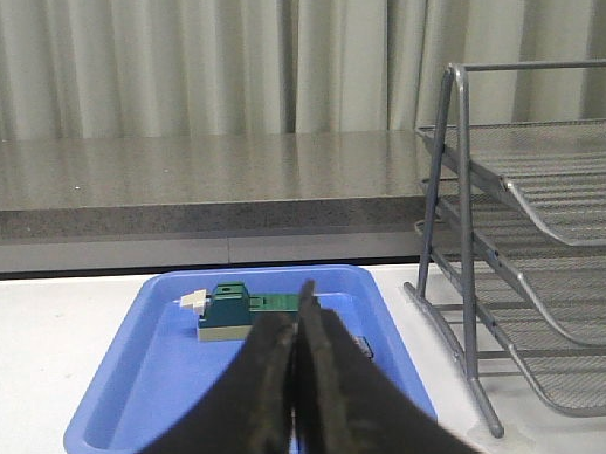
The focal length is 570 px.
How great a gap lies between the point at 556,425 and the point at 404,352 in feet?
0.409

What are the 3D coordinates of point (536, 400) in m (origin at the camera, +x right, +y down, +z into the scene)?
(0.190, 0.142, 0.479)

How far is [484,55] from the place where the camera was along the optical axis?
128.1 centimetres

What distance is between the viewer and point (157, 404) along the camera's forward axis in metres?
0.475

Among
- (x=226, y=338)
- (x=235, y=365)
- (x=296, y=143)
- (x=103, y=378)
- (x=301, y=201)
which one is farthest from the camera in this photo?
(x=296, y=143)

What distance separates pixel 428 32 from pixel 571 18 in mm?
320

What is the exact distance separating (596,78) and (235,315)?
1.114 metres

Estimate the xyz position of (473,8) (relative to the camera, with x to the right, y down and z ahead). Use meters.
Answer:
(0.373, -0.479, 1.265)

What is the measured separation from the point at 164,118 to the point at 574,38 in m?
0.917

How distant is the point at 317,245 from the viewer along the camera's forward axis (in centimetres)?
76.4

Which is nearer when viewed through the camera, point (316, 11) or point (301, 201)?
point (301, 201)

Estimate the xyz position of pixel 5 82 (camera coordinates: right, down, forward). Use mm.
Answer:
(-629, -305, 1205)

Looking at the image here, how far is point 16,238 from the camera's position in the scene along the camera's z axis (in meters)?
0.731

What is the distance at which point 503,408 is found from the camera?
0.469 m

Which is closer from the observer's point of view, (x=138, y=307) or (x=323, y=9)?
(x=138, y=307)

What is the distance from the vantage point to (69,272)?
755mm

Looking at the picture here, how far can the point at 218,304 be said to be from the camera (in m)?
0.565

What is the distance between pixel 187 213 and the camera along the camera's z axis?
733 millimetres

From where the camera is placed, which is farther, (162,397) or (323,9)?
(323,9)

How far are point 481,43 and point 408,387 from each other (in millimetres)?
1033

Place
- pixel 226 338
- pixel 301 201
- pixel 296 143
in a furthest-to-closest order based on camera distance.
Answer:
pixel 296 143
pixel 301 201
pixel 226 338

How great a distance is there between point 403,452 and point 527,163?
61.1 cm

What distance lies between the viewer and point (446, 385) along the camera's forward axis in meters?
0.504
